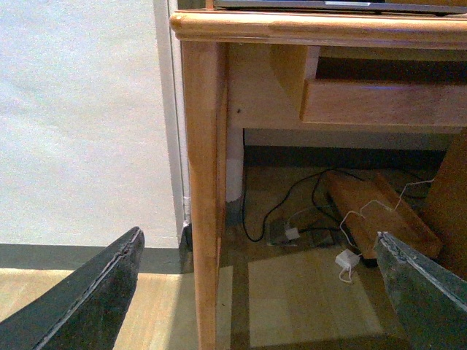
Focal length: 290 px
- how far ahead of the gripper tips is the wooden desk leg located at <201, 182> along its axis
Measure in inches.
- 10 inches
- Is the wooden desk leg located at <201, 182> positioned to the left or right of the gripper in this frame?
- left
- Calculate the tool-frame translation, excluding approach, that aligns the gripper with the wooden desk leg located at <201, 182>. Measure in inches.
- left 2 inches / down 5 inches
